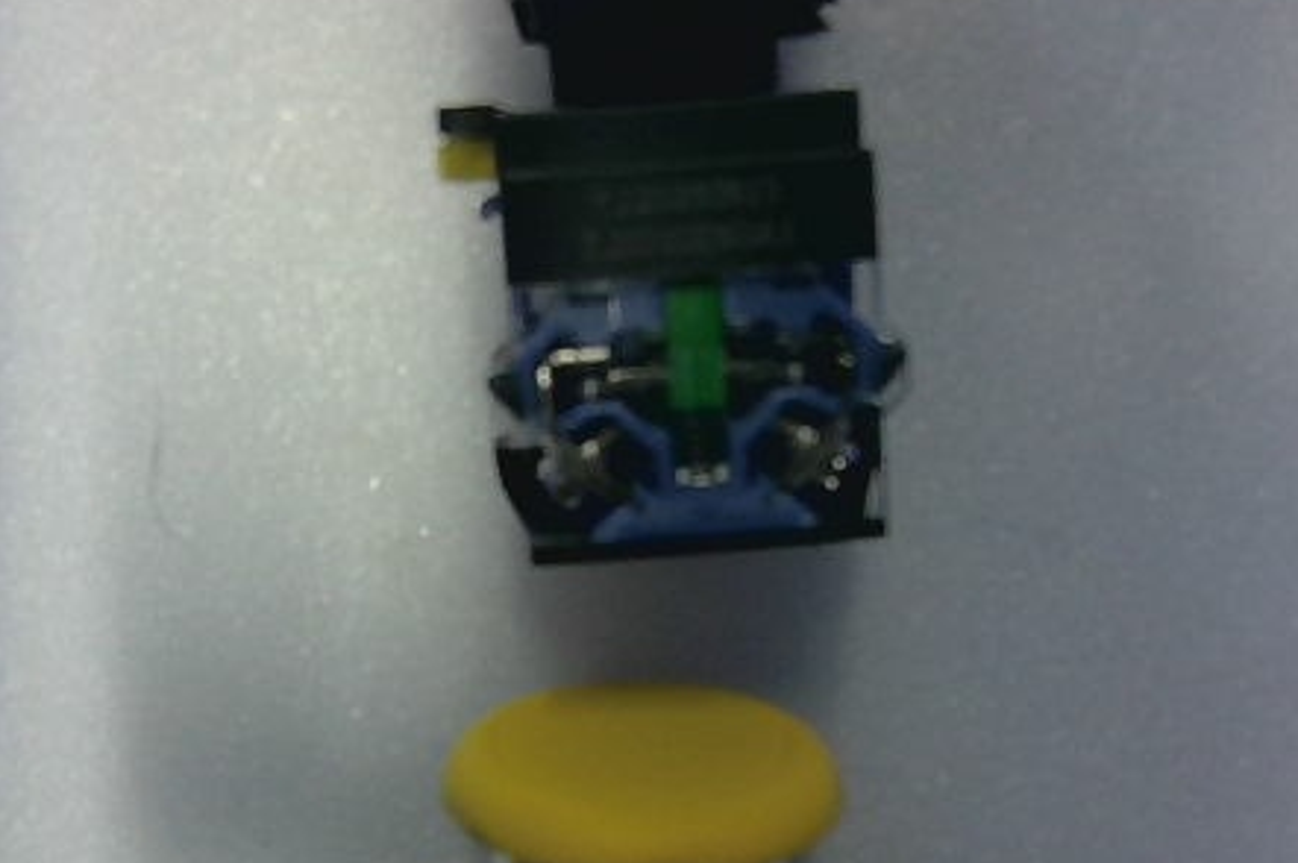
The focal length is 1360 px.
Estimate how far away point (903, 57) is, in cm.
14.6
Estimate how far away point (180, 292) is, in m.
0.148
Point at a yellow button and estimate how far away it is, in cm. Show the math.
Location: (638, 791)
Edges: (441, 789), (841, 789)
Span in pixels = 841 − 441 = 400 px
True span ≈ 3.9 cm
Distance = focal length × true span / span in pixels = 1360 × 3.9 / 400 = 13.3 cm
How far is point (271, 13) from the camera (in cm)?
14.5
